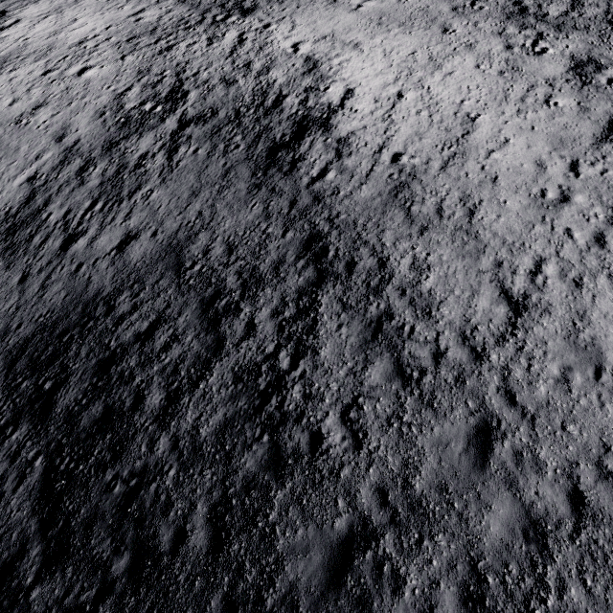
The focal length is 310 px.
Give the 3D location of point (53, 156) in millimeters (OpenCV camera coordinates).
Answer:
(-14219, -8413, 17203)

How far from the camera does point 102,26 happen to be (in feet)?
87.5

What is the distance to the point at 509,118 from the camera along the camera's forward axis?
14500mm

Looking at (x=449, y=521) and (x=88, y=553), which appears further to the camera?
(x=88, y=553)

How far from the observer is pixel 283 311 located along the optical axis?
10.3 m

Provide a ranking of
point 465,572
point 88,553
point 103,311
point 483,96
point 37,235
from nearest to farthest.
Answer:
point 465,572, point 88,553, point 103,311, point 37,235, point 483,96

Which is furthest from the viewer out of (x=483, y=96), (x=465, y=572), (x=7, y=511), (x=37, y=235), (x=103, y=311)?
(x=483, y=96)

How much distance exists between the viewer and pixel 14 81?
22109 mm

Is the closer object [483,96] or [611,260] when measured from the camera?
[611,260]

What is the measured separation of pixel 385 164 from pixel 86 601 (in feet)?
56.1

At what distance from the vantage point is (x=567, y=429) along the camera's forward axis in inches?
291

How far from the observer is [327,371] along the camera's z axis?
9.07 m

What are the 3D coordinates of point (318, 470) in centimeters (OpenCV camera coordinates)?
(31, 418, 781)

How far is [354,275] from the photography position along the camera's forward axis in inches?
418

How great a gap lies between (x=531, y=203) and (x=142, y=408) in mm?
15330

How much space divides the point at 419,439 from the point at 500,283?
18.4ft

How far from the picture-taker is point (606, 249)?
1002 cm

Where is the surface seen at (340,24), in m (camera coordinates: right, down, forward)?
(2.51, -20.82, 22.62)

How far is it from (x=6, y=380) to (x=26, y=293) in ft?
12.6

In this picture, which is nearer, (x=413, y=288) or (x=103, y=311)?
(x=413, y=288)

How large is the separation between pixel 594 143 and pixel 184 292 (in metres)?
18.0

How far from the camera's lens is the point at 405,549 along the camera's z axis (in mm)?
6738

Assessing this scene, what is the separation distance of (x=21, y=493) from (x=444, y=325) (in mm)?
13645
